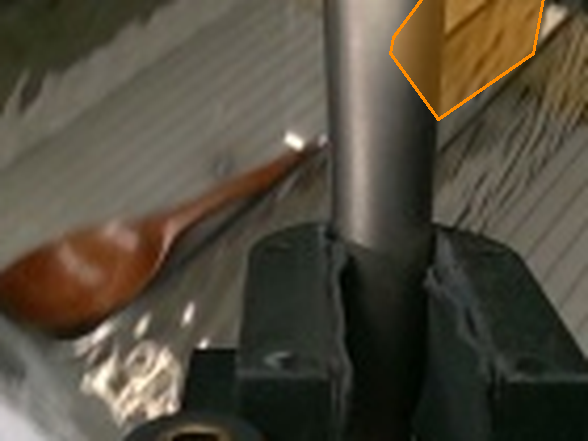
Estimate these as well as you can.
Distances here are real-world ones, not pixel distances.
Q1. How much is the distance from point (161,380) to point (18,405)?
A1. 6.8 cm

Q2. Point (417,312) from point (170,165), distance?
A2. 29.9 cm

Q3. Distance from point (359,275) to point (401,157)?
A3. 1.3 cm

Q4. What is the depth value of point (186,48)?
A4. 43.7 cm

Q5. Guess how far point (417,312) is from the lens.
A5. 9.2 cm

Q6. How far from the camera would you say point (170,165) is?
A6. 38.3 cm

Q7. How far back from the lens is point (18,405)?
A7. 30.0 cm

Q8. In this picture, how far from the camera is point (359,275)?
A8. 9.1 cm

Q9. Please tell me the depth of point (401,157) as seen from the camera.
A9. 8.7 cm

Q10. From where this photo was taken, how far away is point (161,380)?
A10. 26.2 cm

